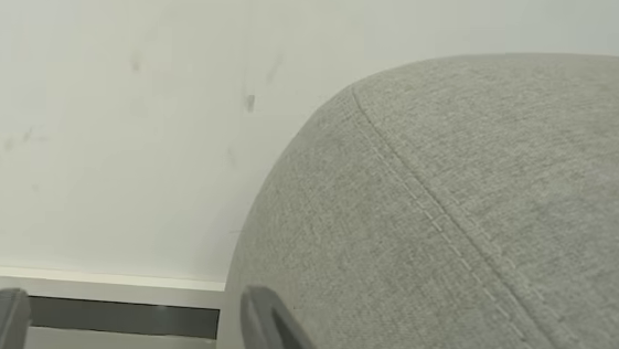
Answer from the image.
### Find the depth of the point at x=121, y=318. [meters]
0.49 meters

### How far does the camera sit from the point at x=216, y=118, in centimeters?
44 centimeters

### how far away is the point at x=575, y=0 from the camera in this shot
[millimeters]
462 millimeters

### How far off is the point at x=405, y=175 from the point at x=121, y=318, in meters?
0.38 meters

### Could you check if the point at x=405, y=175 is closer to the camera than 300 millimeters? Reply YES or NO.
YES

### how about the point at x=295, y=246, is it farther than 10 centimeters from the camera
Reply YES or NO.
YES

